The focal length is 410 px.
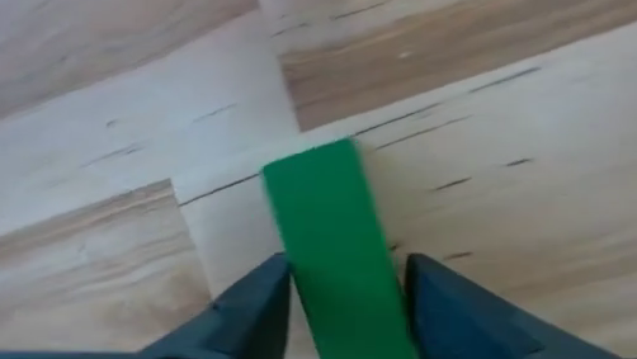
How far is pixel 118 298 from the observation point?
0.120 meters

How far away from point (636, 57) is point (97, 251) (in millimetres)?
146

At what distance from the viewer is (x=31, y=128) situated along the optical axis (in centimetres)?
12.0

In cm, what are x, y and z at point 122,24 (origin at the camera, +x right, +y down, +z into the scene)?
(-5.2, -4.1, 11.1)

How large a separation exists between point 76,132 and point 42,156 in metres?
0.014

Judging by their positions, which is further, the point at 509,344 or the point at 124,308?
the point at 124,308

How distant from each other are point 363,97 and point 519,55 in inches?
1.43

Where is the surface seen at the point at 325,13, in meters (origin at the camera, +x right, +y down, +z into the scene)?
(0.002, -0.040, 0.102)

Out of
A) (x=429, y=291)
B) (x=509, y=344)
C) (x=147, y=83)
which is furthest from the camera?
(x=147, y=83)

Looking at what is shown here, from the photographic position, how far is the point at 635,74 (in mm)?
91

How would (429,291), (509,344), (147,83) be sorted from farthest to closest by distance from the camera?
(147,83) → (429,291) → (509,344)

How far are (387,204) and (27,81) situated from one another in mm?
108

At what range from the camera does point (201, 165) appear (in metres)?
0.111

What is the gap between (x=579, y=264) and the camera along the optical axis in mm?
96

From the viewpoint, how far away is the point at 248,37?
106 mm

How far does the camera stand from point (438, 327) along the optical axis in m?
0.084

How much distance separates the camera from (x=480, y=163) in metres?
0.098

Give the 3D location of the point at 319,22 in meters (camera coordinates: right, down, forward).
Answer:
(0.000, -0.038, 0.102)

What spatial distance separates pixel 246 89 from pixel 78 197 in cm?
6.1

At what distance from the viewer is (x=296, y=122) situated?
4.15 inches

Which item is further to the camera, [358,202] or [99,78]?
[99,78]

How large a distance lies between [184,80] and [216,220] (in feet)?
0.125

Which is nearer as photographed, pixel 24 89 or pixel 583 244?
pixel 583 244
